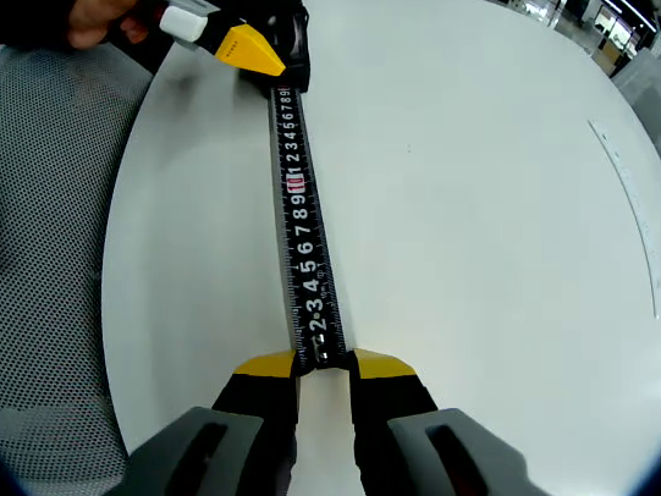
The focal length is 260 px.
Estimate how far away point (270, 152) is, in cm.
17.4
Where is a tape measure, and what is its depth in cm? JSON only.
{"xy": [309, 284], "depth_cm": 12.0}
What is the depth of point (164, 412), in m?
0.11
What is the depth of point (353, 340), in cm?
12.8
